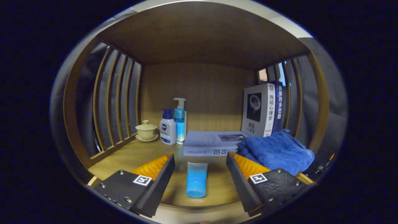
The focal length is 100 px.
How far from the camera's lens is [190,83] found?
40.8 cm

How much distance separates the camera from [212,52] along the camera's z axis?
290 millimetres

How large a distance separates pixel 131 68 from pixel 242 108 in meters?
0.510

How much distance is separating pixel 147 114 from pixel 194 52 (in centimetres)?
34.9

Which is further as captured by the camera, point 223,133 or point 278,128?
point 223,133

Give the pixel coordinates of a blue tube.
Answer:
[196,180]

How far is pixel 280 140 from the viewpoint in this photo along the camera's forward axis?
0.212 metres

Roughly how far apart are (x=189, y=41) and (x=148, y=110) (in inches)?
13.99

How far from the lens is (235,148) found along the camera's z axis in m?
0.277

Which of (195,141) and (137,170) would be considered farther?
(195,141)

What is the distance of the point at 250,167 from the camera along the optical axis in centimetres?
9.2

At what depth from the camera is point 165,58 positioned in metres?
0.326

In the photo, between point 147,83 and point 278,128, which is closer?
point 278,128

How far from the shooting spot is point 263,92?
0.276m

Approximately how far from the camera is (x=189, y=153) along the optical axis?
0.273 meters

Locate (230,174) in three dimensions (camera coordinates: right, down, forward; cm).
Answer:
(6.4, 15.1, 18.9)

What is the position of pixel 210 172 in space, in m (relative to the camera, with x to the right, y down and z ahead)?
(0.020, 0.148, 0.200)

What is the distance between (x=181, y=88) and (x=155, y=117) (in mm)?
182
